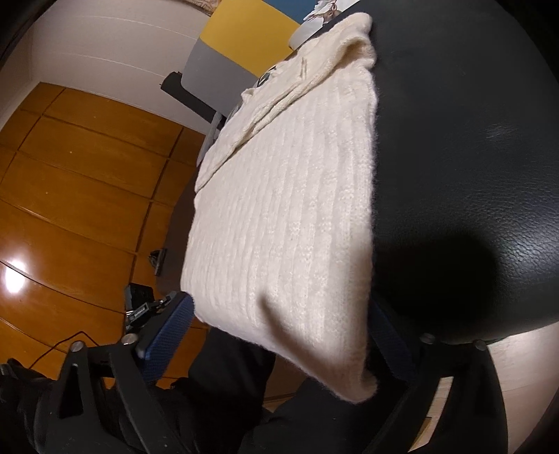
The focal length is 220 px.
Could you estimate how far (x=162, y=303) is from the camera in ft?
1.21

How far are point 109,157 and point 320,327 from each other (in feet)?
5.60

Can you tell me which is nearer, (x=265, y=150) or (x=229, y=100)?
(x=265, y=150)

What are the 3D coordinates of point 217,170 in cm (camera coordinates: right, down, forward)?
(-11.9, -12.6, 41.4)

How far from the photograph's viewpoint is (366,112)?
0.13 meters

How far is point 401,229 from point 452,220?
3.0 cm

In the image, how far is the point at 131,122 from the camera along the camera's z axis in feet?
4.21

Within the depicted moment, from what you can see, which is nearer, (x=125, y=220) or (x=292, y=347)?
(x=292, y=347)

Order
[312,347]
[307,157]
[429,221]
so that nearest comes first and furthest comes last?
[429,221] → [312,347] → [307,157]

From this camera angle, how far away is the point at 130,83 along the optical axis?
108.6 centimetres

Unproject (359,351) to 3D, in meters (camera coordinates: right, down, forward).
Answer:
(0.044, 0.062, 0.095)

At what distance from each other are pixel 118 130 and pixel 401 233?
1884 mm

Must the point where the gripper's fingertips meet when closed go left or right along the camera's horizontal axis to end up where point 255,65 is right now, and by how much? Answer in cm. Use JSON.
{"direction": "left", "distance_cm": 10.7}

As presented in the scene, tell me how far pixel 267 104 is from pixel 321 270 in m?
0.26

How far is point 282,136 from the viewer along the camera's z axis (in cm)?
22.9

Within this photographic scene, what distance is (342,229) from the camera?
126mm

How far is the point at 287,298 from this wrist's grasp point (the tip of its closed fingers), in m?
0.02

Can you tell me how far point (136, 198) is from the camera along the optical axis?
1.24 metres

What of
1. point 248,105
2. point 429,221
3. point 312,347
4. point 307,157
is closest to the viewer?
point 429,221

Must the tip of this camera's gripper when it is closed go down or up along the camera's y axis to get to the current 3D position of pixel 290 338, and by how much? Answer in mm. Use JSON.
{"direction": "down", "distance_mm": 36}

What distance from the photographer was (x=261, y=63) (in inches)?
32.95

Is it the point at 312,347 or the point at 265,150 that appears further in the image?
the point at 265,150

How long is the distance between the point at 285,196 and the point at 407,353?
0.494 feet

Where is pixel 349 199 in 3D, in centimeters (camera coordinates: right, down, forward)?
(4.6, -2.1, 12.8)

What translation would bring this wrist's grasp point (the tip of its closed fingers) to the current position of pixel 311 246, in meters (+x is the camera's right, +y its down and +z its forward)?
(0.022, -0.027, 0.013)

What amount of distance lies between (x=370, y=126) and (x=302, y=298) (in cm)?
12.9

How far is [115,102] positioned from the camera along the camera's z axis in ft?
3.93
